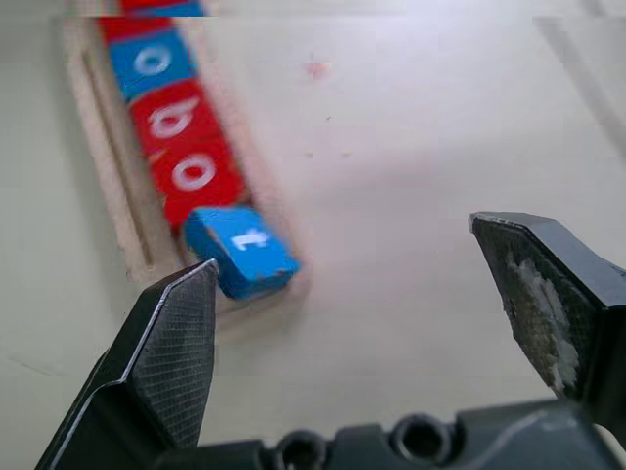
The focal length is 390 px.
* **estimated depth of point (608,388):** 6.3 centimetres
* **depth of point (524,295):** 8.0 centimetres
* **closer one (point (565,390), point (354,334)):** Point (565,390)
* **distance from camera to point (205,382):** 8.4 centimetres
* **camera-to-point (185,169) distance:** 13.0 centimetres
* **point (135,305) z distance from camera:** 7.4 centimetres
